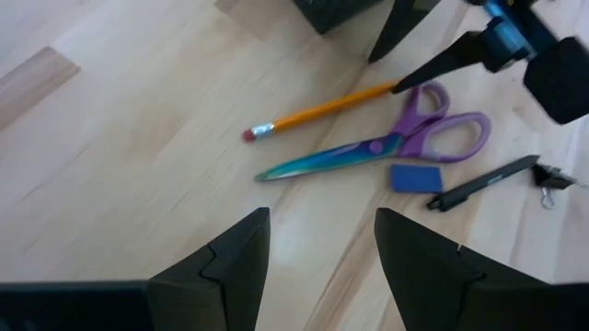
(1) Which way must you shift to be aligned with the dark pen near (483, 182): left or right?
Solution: right
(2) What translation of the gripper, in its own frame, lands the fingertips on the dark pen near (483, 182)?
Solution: 0.145 m right / 0.040 m down / 0.132 m forward
